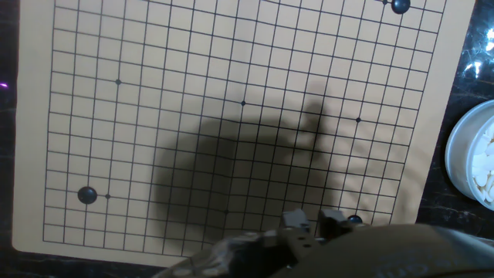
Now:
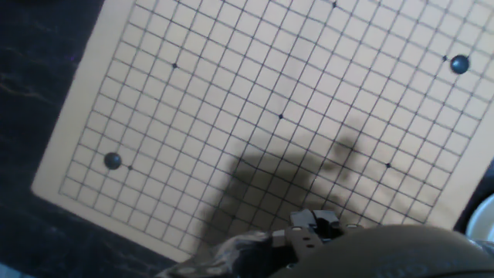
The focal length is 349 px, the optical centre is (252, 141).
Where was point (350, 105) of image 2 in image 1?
[307, 72]
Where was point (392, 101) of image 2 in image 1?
[346, 57]
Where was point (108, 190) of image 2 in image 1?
[93, 224]
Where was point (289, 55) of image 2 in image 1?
[233, 39]
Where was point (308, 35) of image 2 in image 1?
[246, 14]
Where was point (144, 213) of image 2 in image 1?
[137, 235]
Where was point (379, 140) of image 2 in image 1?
[343, 98]
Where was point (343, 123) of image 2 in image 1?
[305, 92]
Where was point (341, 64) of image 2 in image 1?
[287, 34]
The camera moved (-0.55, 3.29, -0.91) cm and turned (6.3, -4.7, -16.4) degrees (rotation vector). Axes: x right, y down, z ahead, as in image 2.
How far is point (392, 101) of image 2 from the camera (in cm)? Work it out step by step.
Match in image 1: (346, 57)
Lens distortion: small
Without the rotation = (346, 57) rotated by (-6.3, 4.7, 16.4) degrees = (390, 129)
Disparity in y = 129 - 101 = 28 px
Pixels from centre = 129 - 141 = -12 px
Depth = (focal length * move down - pixels from centre * move ahead) / disparity = (349 * 3.29 - (-12) * (-0.91)) / 28 = (1148.21 - 10.92) / 28 = 1137.29 / 28 = 40.6 cm
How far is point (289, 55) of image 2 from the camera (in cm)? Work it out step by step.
Match in image 1: (233, 39)
Lens distortion: small
Without the rotation = (233, 39) rotated by (-6.3, 4.7, 16.4) degrees = (285, 82)
Disparity in y = 82 - 55 = 27 px
Pixels from centre = 82 - 141 = -59 px
Depth = (focal length * move down - pixels from centre * move ahead) / disparity = (349 * 3.29 - (-59) * (-0.91)) / 27 = (1148.21 - 53.69) / 27 = 1094.52 / 27 = 40.5 cm
